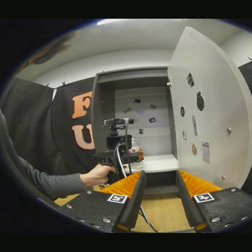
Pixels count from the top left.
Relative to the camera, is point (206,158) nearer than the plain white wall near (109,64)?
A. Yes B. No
A
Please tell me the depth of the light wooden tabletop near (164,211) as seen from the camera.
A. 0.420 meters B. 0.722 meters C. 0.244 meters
A
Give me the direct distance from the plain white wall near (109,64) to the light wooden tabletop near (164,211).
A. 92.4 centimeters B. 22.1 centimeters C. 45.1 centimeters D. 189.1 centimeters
D
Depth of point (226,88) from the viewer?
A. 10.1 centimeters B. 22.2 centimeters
A
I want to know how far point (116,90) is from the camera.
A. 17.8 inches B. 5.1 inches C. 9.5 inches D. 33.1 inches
D
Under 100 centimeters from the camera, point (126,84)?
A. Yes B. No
A
